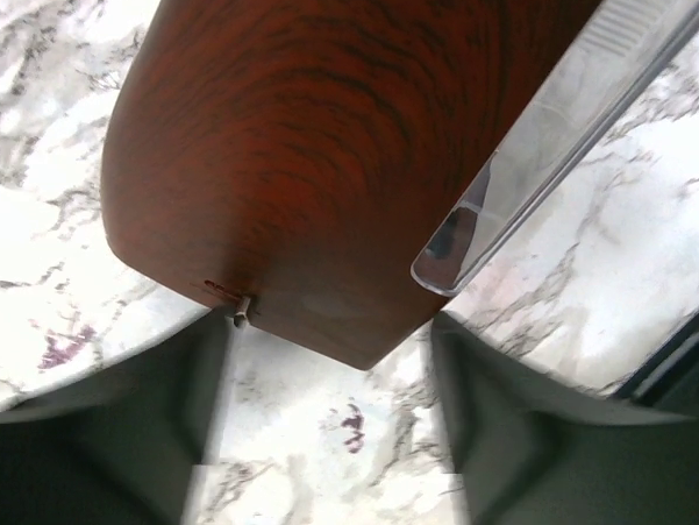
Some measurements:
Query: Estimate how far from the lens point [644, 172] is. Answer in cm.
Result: Somewhere near 23 cm.
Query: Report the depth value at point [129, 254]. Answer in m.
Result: About 0.14 m from the camera.
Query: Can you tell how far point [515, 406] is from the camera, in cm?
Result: About 7 cm.
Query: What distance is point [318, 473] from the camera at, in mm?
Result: The depth is 221 mm.
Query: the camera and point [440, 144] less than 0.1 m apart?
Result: yes
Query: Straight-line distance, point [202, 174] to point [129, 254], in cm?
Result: The distance is about 5 cm.
